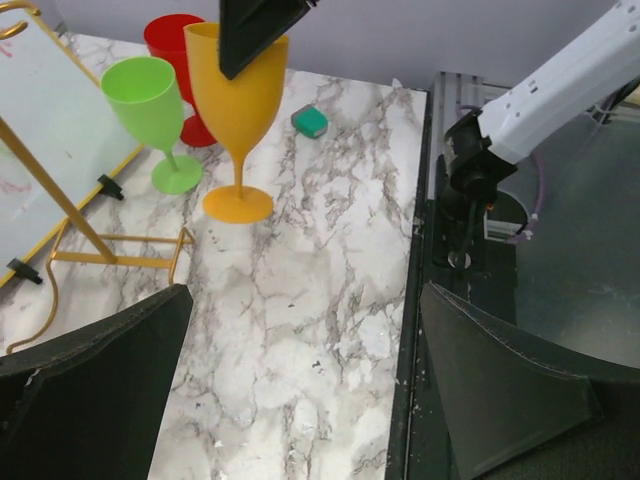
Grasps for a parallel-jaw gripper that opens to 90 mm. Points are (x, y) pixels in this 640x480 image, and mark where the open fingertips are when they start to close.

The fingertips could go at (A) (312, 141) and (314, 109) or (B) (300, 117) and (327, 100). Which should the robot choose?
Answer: A

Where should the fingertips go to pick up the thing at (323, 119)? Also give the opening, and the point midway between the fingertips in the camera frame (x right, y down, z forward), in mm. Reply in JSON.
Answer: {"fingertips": [[285, 132], [324, 110]], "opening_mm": 83, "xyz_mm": [-30, -206, 651]}

